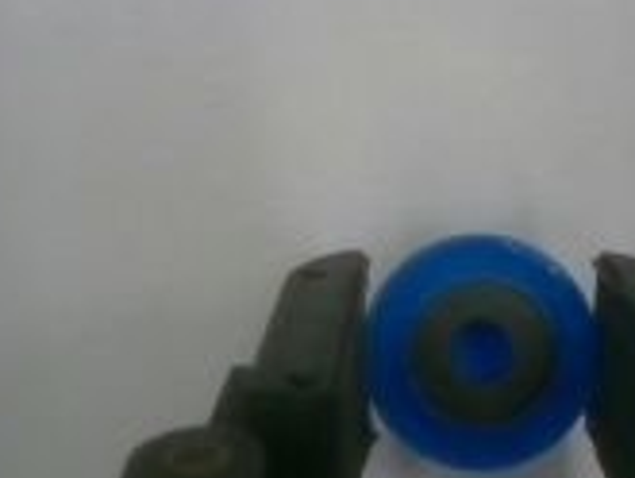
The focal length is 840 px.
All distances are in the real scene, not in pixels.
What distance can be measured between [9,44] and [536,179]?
0.082 m

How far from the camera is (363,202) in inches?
4.93

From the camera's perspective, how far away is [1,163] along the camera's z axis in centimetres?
12.9

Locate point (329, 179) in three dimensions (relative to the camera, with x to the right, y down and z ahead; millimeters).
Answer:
(2, -9, 126)

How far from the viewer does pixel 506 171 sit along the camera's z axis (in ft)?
0.407

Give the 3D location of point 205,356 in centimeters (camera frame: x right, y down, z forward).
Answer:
(-1.6, 1.7, 12.5)

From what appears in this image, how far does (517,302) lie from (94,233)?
69 mm

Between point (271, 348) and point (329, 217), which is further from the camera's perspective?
point (329, 217)

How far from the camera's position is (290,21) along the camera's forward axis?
129mm

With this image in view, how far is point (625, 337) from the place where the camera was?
0.258 feet

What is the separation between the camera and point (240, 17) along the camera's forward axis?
0.129 m

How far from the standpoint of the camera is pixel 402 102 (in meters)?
0.126

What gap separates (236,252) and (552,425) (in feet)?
0.189

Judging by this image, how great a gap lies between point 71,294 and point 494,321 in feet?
0.225

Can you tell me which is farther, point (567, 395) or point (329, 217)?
point (329, 217)

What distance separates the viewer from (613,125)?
124 millimetres

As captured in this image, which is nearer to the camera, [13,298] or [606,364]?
[606,364]
